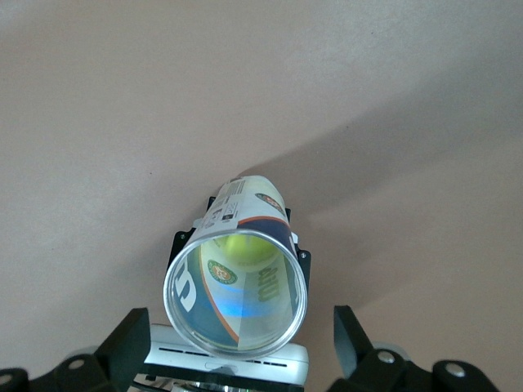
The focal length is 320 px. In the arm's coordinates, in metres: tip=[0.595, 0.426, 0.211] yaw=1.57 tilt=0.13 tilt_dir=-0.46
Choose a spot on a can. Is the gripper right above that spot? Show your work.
Can: at (234, 287)
Where the gripper would land: (262, 206)
Offset right in the picture ≈ -0.011 m
Offset up in the picture ≈ -0.012 m
Picture right, in the arm's axes = (cos(yaw), sin(yaw)) = (cos(1.57), sin(1.57)) = (0.001, 1.000)
Picture up, in the arm's axes = (-sin(yaw), cos(yaw)) = (-1.000, 0.001)
Move = offset right × picture right + offset up × picture up = -0.011 × (0.001, 1.000) + (-0.012) × (-1.000, 0.001) = (0.012, -0.011) m
New position = tip + move = (0.595, 0.426) + (0.012, -0.011) = (0.607, 0.415) m
Length of the move = √(0.012² + (-0.011)²) = 0.016 m
Lined up (within 0.02 m)? 0.016 < 0.02, so yes
